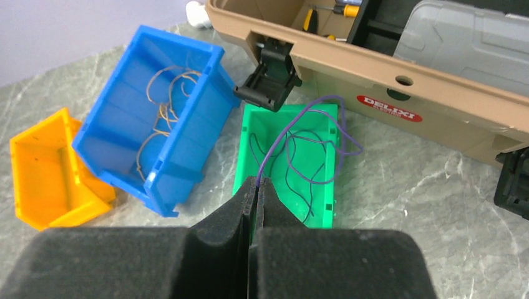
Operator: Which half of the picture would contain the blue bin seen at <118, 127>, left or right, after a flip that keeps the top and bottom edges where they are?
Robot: Right.
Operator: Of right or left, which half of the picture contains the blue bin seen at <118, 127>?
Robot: Left.
